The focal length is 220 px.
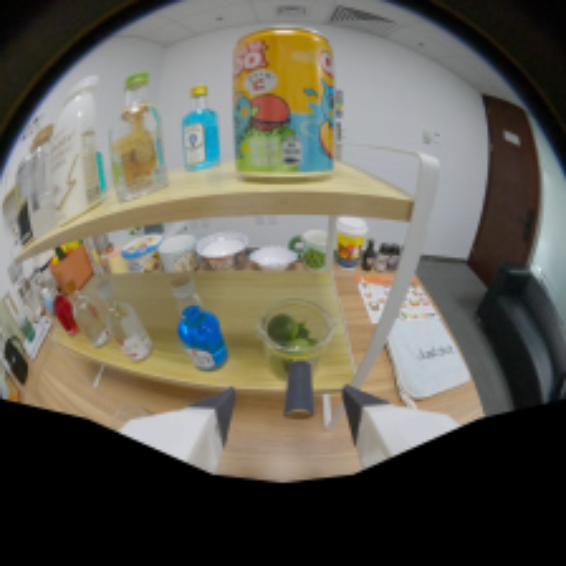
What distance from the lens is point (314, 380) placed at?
195 mm

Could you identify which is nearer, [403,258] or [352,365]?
[403,258]

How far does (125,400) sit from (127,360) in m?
0.199

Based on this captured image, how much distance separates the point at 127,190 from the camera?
0.099 metres

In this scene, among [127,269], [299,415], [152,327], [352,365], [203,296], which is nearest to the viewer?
[299,415]

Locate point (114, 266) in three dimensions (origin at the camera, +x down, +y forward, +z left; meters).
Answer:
(-0.059, 0.567, 0.552)

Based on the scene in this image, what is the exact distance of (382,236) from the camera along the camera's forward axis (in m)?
2.051

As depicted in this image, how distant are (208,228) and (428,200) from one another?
2172mm

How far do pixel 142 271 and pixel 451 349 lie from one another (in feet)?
2.727

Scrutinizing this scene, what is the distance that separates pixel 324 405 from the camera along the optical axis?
0.313 metres

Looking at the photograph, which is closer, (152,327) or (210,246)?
(152,327)

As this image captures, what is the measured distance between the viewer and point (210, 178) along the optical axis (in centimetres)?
12.7

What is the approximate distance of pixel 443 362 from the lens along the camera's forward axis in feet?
1.101

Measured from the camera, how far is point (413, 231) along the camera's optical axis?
0.289 feet

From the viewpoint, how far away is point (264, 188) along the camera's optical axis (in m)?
0.090

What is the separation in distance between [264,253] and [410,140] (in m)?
1.903

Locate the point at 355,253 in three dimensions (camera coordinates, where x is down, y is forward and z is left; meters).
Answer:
(-0.085, 0.585, -0.199)

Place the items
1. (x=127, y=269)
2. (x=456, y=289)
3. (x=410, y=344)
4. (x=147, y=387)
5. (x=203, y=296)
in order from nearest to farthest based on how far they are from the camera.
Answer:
1. (x=203, y=296)
2. (x=147, y=387)
3. (x=410, y=344)
4. (x=127, y=269)
5. (x=456, y=289)

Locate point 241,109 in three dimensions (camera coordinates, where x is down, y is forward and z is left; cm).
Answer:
(-8.4, 7.9, 2.0)

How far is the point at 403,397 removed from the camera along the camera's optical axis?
30.1 centimetres

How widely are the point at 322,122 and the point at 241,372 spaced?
0.211 meters

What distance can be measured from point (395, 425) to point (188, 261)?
2.016ft

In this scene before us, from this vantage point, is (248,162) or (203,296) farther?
(203,296)
